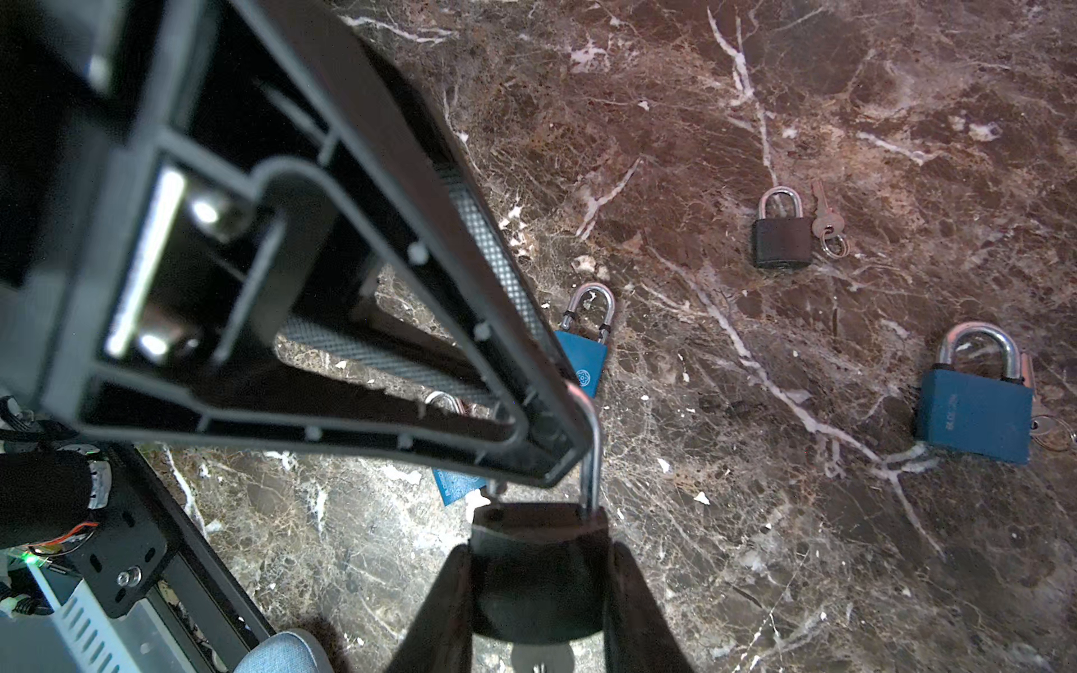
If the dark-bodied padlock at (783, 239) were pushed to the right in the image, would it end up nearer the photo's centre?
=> No.
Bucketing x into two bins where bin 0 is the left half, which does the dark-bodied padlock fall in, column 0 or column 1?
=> Column 1.
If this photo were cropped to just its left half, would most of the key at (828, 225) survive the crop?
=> No.
